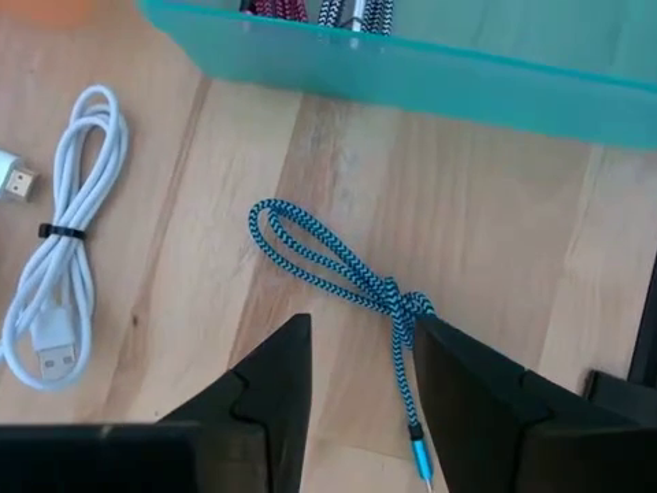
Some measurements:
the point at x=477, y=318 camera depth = 203 mm
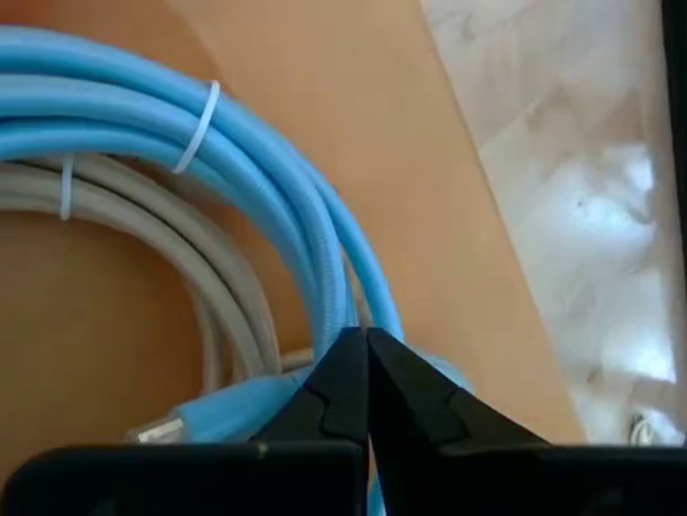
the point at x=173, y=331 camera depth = 136 mm
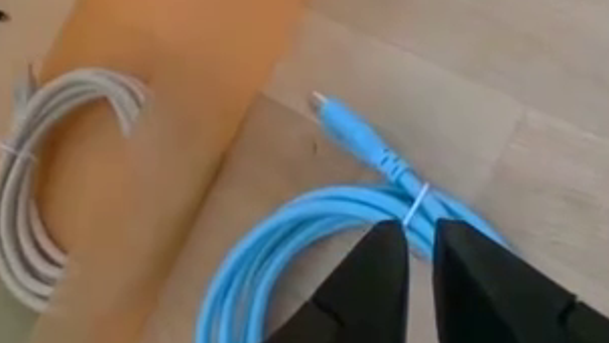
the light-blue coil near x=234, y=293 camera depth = 287 mm
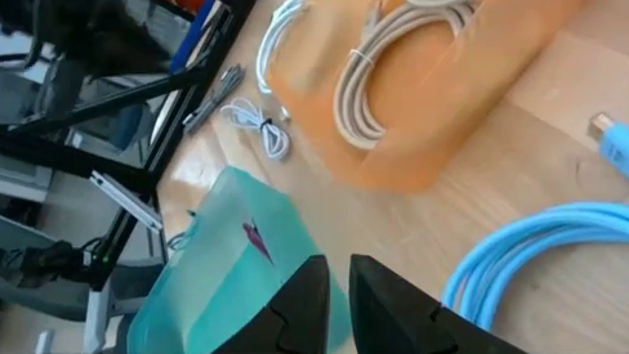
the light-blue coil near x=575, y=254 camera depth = 212 mm
